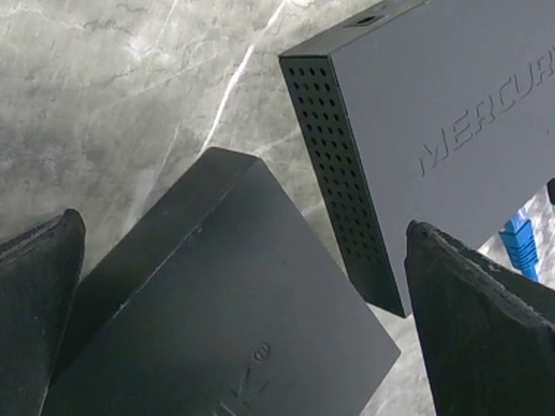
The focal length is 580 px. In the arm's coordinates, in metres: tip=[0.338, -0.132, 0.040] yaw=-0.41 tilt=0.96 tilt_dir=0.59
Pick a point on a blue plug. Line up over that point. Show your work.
Blue plug: at (519, 238)
Going straight down, the gripper lands at: (237, 229)
Error right in the image: about 0.157 m
Error up in the image: about -0.028 m
Image right, in the arm's axes = (cos(yaw), sin(yaw)) = (cos(-0.41), sin(-0.41)) = (0.917, -0.399)
Image up, in the arm's axes = (-sin(yaw), cos(yaw)) = (0.399, 0.917)
Move = error right * image right + error up * image up = 0.157 * (0.917, -0.399) + (-0.028) * (0.399, 0.917) = (0.133, -0.088) m
Target = tip + move = (0.338, -0.132) + (0.133, -0.088) = (0.471, -0.220) m
Distance to move = sqrt(0.133^2 + (-0.088)^2) = 0.159 m
Lined up to begin with (within 0.02 m)? 0.159 >= 0.02, so no
